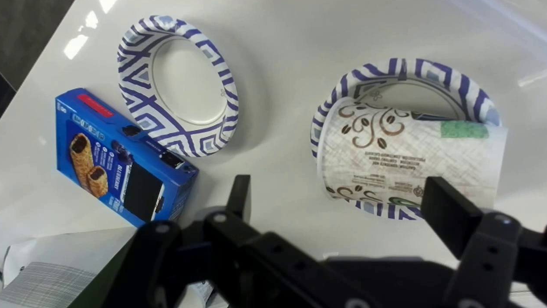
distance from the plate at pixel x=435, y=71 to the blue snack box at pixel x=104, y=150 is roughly 39.1 centimetres
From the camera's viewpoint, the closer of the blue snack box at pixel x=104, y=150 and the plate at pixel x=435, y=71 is the plate.
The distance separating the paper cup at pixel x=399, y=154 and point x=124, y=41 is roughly 28.4 centimetres.
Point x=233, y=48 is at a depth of 32.0 centimetres.
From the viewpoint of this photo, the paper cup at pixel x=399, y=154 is 21.0 centimetres away.
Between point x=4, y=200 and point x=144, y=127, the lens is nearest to point x=144, y=127.
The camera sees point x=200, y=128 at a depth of 38.2 centimetres.
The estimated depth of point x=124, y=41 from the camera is 32.5 centimetres.
